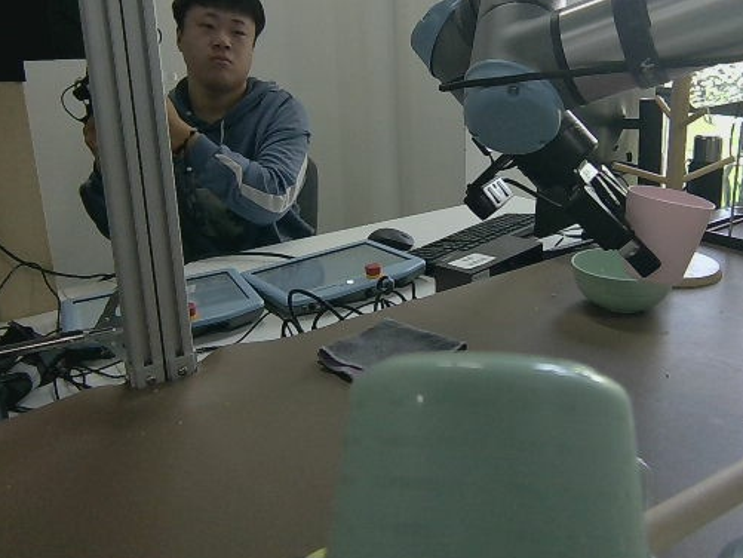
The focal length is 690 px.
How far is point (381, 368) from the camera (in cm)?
10.7
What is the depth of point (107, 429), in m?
0.64
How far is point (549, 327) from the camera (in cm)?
85.2
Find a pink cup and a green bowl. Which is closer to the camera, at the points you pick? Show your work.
Pink cup: pixel (666, 218), depth: about 64.2 cm
Green bowl: pixel (631, 297), depth: about 85.3 cm
Compare the depths: 64.2 < 85.3
Closer to the camera: pink cup
